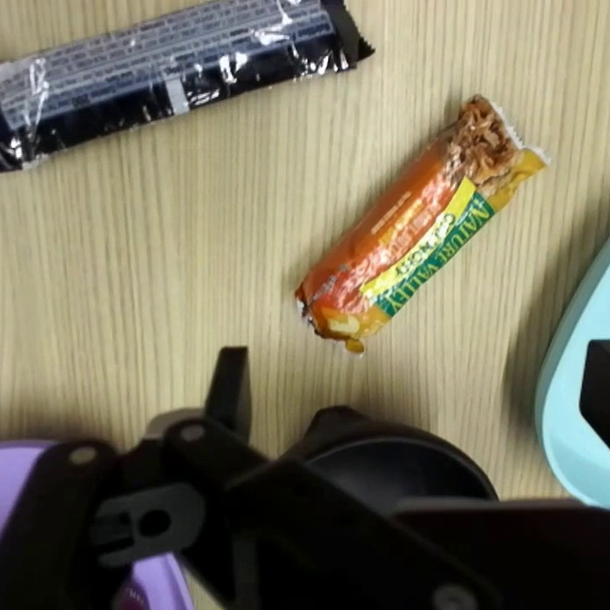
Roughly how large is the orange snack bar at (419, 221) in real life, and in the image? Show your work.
True size ~ 12.0 cm
Edge pixels: (314, 329), (511, 128)
Size in the image = sqrt((511 - 314)**2 + (329 - 128)**2) = 281 px
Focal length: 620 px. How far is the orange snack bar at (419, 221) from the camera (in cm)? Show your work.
Depth = focal length * true size / size in the image = 620 * 12.0 / 281 = 26.5 cm
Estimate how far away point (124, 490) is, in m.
0.110
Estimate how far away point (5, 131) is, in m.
0.238
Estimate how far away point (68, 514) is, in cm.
9.4
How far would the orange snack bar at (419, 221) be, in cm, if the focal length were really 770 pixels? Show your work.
Depth = focal length * true size / size in the image = 770 * 12.0 / 281 = 32.9 cm
